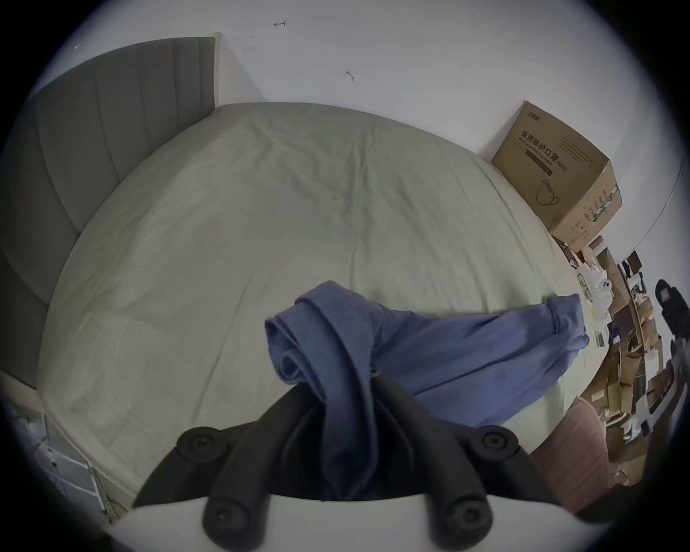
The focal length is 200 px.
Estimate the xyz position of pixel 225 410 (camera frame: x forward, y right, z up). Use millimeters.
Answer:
(127, -99, -111)

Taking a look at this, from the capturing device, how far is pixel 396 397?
70 millimetres

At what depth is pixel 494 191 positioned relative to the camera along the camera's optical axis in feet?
1.803

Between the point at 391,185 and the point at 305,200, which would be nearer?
the point at 305,200

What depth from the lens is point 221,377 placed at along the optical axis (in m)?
0.141

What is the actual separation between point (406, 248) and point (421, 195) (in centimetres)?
16.8

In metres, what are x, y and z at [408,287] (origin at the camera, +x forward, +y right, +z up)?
(0.235, 0.075, -0.012)

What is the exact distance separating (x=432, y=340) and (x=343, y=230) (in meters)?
0.171

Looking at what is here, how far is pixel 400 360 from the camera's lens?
0.600 ft

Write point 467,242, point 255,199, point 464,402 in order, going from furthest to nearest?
point 467,242 > point 255,199 > point 464,402

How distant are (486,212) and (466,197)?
65mm

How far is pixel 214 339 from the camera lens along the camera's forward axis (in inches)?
6.17

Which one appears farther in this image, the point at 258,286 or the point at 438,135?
the point at 438,135

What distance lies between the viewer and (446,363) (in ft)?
0.621

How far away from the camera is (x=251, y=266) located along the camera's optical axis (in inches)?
8.08

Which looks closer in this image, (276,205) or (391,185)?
(276,205)

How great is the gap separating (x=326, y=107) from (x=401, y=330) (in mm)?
905

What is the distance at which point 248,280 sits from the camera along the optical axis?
0.196 metres

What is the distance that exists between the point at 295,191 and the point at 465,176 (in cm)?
55.5

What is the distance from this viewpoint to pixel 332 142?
427 millimetres

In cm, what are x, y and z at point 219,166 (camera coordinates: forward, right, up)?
(29.8, -23.5, 20.6)

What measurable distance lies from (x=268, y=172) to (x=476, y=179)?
0.638 metres

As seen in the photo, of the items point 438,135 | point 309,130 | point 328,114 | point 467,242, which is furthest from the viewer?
point 438,135
